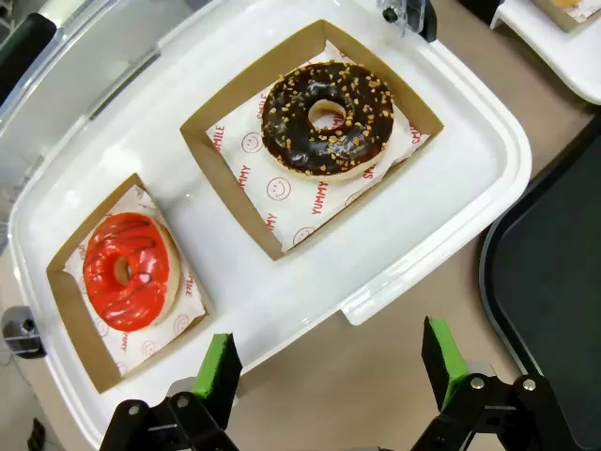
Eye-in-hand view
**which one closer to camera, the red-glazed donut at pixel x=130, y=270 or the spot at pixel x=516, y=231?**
That would be the spot at pixel x=516, y=231.

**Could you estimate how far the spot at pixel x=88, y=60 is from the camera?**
Somewhere near 24.5 centimeters.

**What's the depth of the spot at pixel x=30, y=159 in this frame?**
28.6 centimeters, roughly.

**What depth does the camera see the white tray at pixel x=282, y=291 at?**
It's 23.9 centimeters away.

